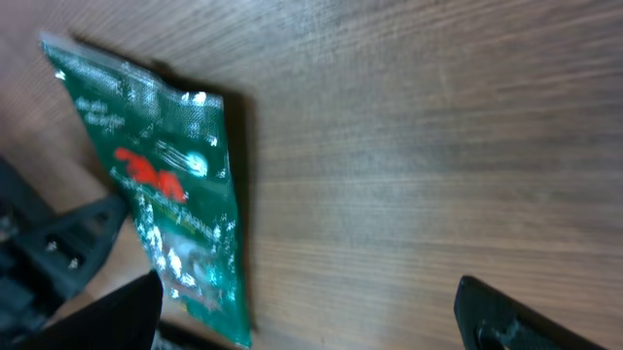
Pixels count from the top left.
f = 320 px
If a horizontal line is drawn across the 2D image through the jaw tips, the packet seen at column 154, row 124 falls above it.
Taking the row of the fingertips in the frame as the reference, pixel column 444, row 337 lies below it.
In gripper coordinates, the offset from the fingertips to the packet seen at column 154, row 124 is 3.6 inches to the left, 0.8 inches up and 4.3 inches forward.
